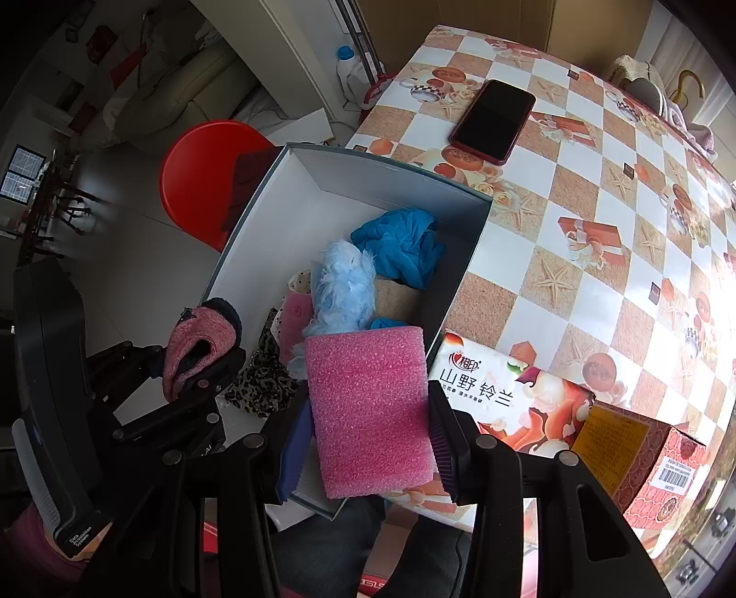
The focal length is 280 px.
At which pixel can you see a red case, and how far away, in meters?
(495,120), 0.277 meters

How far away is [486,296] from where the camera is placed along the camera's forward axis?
0.896 feet

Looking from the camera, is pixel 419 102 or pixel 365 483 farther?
pixel 419 102

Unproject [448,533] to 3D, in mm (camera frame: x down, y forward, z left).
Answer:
(341, 333, -120)

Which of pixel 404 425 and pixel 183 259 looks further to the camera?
pixel 183 259

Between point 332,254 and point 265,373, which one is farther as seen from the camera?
point 265,373

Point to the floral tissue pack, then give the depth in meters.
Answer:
[506, 405], 0.199 meters

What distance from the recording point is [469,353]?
0.213 metres

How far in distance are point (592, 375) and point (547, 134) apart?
309mm

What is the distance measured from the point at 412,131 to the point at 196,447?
0.388 m

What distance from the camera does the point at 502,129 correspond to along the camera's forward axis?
0.274 metres

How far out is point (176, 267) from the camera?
1127mm

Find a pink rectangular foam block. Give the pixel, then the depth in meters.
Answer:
[370,409], 0.104 meters

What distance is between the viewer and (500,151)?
27.4 cm

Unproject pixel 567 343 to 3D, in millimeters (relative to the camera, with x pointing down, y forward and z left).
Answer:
(31, 247, -207)

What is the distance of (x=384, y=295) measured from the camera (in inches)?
9.89

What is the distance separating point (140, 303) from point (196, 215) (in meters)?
1.038

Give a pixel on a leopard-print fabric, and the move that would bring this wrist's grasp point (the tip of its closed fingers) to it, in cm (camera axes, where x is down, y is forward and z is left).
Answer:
[261, 376], offset (2.7, 14.1, 11.3)

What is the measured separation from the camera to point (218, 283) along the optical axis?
24.3cm

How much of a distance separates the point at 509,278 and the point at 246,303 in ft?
0.942

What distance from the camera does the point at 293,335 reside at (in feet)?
0.825
